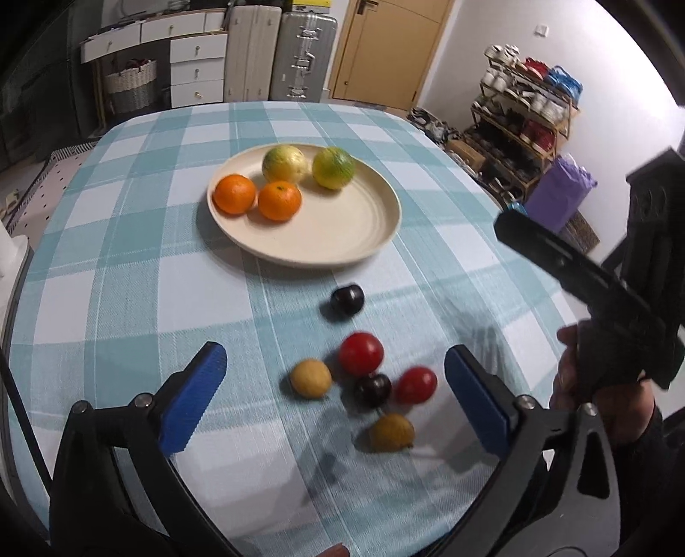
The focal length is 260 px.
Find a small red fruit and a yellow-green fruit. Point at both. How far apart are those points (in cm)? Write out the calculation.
Small red fruit: pixel (360, 354), depth ≈ 15.9 cm
Yellow-green fruit: pixel (310, 378), depth ≈ 14.7 cm
Offset across the image ≈ 3.2 cm
Depth offset = 15.9 − 14.7 = 1.2 cm
Straight-line distance = √(offset across the image² + depth offset²) = √(3.2² + 1.2²) = 3.4 cm
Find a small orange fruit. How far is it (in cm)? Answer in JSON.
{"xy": [234, 196], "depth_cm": 22.1}
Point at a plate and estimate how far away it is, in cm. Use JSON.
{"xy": [336, 229], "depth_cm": 26.1}
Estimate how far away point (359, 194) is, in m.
0.30
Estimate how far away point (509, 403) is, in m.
0.06
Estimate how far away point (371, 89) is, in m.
1.98
